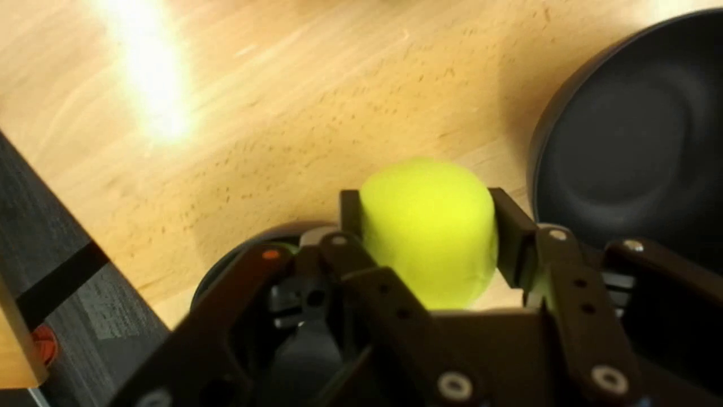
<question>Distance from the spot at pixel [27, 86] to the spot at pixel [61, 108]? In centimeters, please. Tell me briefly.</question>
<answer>Around 2.5 cm.</answer>
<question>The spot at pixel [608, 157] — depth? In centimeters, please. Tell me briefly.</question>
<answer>I'd estimate 29.6 cm.</answer>
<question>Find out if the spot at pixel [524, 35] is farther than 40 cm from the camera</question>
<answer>No</answer>
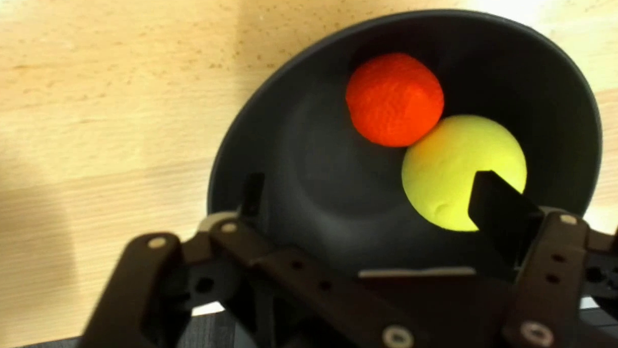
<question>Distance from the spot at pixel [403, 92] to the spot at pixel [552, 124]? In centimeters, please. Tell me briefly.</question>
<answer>Around 6.6 cm.</answer>
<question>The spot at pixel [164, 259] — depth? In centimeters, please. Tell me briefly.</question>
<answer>I'd estimate 9.6 cm.</answer>
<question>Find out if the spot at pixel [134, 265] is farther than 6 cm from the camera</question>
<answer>Yes</answer>
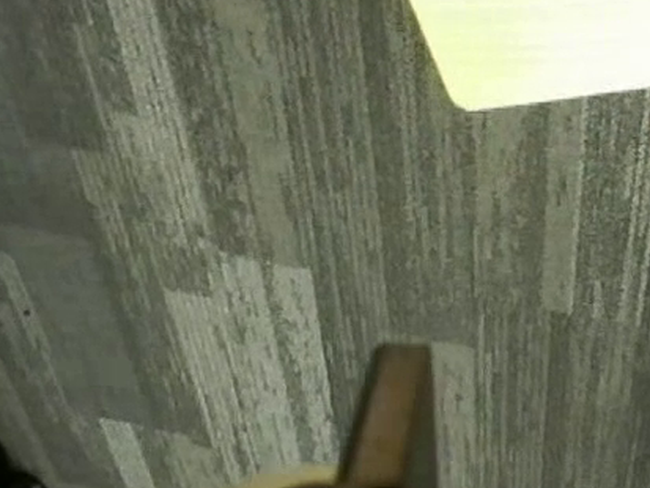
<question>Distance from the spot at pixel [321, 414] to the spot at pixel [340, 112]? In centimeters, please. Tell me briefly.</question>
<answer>Around 68.8 cm.</answer>
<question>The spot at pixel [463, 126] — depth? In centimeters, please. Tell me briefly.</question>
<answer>I'd estimate 149.3 cm.</answer>
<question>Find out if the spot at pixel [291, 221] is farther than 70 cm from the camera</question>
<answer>Yes</answer>
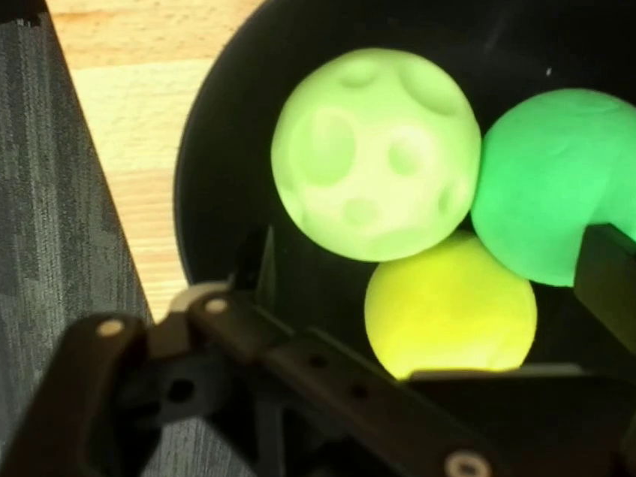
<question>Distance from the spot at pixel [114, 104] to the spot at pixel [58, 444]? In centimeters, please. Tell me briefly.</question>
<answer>Around 16.4 cm.</answer>
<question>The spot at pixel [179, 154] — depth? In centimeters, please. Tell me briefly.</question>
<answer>I'd estimate 14.4 cm.</answer>
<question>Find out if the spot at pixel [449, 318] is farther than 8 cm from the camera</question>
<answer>Yes</answer>
